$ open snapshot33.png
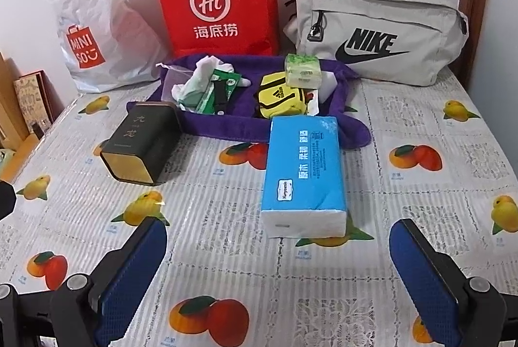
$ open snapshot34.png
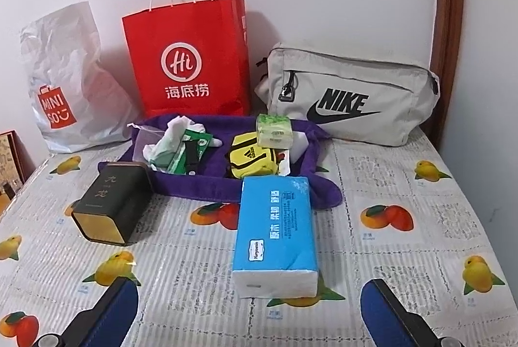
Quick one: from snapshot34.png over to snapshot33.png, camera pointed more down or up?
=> Down.
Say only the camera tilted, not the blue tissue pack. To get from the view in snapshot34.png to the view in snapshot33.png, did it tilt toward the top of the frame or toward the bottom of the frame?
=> Toward the bottom of the frame.
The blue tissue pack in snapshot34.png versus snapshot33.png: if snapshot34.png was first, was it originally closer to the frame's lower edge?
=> Yes.
